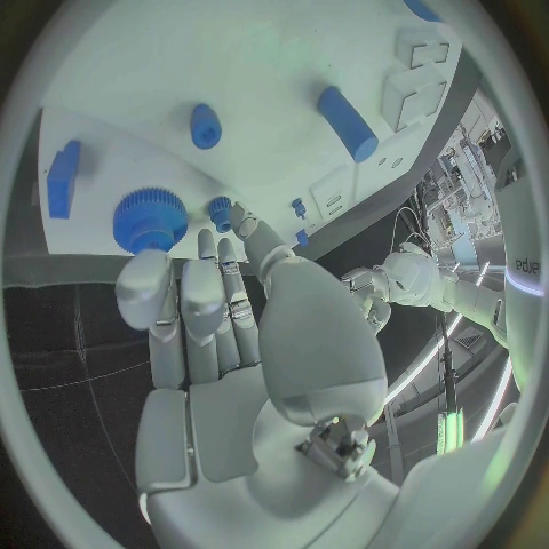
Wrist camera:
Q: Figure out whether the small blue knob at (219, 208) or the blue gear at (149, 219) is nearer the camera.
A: the blue gear
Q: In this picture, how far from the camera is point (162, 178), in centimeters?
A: 7.9 cm
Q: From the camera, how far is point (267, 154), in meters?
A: 0.105 m
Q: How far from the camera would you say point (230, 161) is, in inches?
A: 3.8 in
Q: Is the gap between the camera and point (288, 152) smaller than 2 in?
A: no
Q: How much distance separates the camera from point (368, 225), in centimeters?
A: 59.4 cm
